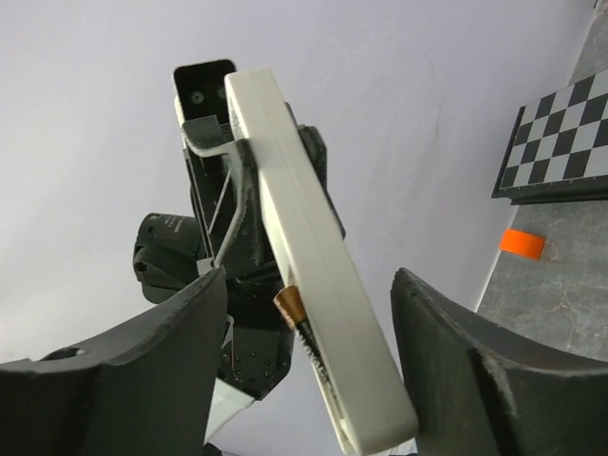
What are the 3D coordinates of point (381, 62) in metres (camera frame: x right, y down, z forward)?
(0.129, -0.274, 0.676)

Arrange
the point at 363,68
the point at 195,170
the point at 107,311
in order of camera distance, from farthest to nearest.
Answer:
the point at 107,311, the point at 363,68, the point at 195,170

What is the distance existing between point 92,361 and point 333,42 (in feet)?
2.253

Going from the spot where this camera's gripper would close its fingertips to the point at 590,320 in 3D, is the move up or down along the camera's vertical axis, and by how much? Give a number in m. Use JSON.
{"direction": "down", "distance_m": 0.085}

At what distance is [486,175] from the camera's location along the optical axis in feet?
2.336

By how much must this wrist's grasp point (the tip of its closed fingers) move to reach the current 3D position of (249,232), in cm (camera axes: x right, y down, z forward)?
(-2.5, -1.5, 2.9)

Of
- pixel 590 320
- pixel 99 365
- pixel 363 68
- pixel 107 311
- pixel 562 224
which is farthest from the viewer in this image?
pixel 107 311

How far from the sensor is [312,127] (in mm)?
155

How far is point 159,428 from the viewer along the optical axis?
8.5 cm

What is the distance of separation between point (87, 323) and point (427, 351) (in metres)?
0.756

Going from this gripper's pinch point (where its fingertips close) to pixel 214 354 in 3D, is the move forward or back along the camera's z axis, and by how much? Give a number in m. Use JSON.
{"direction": "back", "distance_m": 0.020}

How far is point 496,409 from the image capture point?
2.54 inches

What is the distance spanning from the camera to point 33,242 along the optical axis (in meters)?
0.698

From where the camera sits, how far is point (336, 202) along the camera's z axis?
70.9cm

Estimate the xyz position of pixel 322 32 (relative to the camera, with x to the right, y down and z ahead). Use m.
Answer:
(0.031, -0.317, 0.665)

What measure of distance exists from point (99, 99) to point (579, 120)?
700 mm

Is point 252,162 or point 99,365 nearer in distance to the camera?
point 99,365

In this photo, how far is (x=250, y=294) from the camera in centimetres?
31.2

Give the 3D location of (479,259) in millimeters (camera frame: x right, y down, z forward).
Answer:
(318, 58, 734)

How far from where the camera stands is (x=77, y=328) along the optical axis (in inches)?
28.50

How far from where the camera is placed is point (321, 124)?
688 mm

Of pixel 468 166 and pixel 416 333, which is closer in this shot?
pixel 416 333

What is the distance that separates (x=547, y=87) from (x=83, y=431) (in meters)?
0.822

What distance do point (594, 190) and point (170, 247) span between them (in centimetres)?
46.6

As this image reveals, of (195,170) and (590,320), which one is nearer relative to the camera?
(195,170)

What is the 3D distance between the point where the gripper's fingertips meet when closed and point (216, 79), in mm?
178

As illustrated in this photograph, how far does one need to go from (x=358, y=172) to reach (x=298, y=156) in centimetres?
56.6
